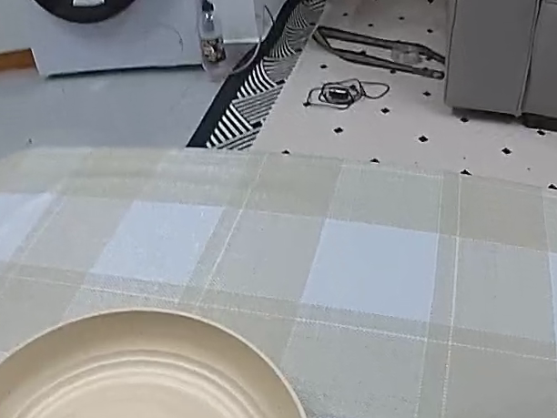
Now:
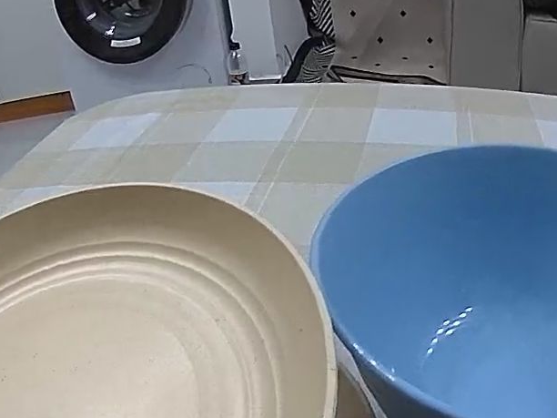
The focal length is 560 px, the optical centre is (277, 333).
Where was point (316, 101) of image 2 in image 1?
[245, 198]
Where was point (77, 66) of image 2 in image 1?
[39, 23]
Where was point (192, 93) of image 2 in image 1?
[96, 160]
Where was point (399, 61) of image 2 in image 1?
[395, 21]
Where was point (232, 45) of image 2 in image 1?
[206, 5]
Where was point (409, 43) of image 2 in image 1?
[407, 1]
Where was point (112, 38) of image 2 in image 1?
out of view
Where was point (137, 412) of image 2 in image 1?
out of view
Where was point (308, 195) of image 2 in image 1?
out of view
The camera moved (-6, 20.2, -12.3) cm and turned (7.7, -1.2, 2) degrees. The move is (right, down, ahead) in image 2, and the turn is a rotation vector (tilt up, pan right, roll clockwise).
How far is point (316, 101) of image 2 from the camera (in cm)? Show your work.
In image 1: (245, 198)
Lens distortion: too large to triangulate
Estimated depth ≈ 55.9 cm
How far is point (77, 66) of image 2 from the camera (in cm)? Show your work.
In image 1: (39, 23)
Lens distortion: too large to triangulate
Estimated depth ≈ 186.0 cm
